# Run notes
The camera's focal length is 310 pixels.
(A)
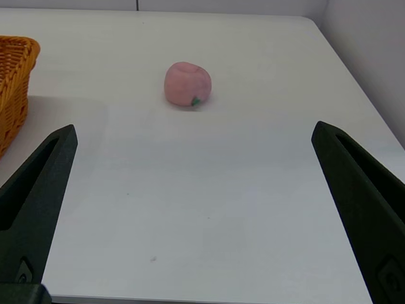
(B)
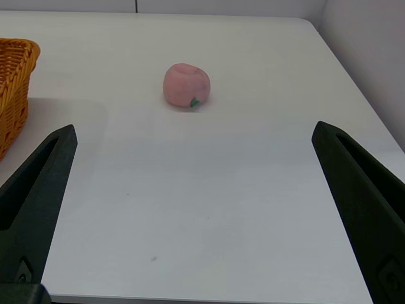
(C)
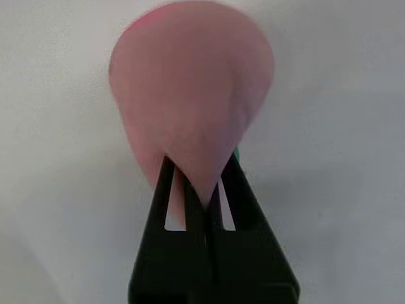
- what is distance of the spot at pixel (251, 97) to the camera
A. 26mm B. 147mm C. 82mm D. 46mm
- B
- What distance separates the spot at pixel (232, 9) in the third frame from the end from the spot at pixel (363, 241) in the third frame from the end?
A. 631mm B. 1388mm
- A
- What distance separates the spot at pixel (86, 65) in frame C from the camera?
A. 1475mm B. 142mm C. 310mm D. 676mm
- B
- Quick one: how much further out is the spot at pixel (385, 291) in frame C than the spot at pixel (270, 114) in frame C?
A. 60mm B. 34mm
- B
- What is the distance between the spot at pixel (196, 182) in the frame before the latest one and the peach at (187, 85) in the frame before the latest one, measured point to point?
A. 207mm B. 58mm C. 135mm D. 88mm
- C
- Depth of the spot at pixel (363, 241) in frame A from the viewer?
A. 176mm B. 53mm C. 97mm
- C
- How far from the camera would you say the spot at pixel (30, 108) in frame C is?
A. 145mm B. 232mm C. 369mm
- A
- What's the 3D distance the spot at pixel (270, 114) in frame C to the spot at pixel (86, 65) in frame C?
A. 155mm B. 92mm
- B
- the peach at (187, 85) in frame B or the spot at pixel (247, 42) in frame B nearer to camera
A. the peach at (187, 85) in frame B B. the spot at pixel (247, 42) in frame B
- A
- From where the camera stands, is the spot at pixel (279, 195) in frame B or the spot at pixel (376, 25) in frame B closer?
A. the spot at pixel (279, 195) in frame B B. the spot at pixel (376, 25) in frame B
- A
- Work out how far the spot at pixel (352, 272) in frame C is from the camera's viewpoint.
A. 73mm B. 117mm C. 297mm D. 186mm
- D
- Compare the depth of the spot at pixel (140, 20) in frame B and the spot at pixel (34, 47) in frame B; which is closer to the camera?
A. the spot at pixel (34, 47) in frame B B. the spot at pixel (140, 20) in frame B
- A
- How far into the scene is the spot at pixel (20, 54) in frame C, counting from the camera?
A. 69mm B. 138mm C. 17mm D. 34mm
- B
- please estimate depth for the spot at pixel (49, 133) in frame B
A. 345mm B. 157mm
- A
